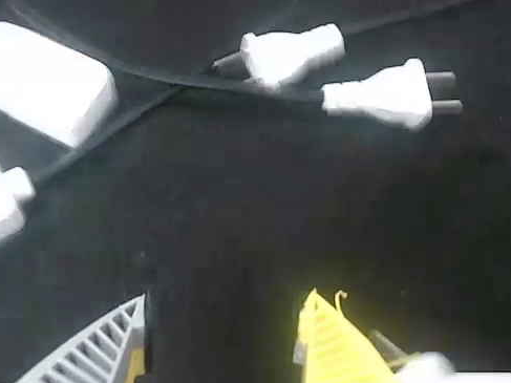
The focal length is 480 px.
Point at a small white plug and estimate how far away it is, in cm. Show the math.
Position in the image: (395, 96)
Edges: (382, 70), (398, 124)
Apparent size = √((398 - 382)² + (124 - 70)²) = 56 px
True size ≈ 2.1 cm
Distance from the camera = focal length × true size / apparent size = 480 × 2.1 / 56 = 18.0 cm
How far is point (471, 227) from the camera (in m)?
0.178
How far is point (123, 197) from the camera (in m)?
0.180
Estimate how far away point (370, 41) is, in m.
0.202
